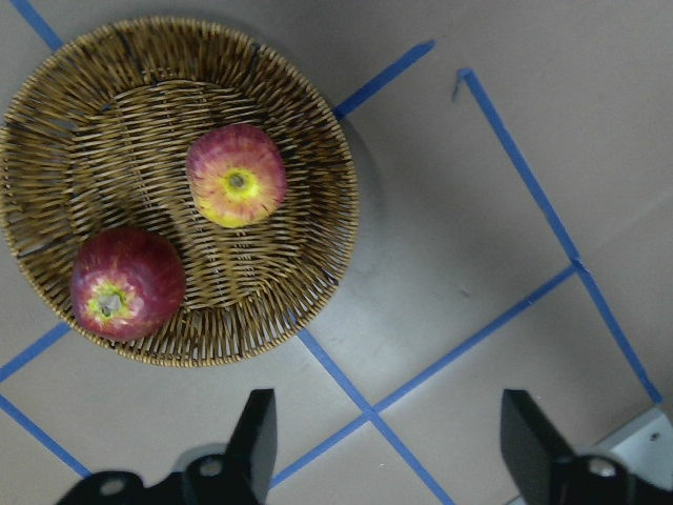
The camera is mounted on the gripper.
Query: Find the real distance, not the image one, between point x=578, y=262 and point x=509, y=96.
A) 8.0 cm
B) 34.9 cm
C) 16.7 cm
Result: C) 16.7 cm
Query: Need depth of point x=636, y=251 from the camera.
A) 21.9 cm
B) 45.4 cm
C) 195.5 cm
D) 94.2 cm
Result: B) 45.4 cm
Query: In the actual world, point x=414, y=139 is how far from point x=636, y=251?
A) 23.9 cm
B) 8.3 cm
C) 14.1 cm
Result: A) 23.9 cm
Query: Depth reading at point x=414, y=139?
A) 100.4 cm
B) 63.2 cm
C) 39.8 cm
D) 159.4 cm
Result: C) 39.8 cm
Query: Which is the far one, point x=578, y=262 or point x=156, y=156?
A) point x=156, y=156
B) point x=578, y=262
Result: B) point x=578, y=262
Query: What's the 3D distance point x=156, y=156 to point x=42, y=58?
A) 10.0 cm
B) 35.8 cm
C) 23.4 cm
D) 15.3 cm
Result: A) 10.0 cm
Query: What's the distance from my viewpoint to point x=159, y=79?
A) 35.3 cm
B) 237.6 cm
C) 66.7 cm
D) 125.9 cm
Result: A) 35.3 cm
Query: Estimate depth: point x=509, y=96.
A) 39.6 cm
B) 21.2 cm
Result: A) 39.6 cm
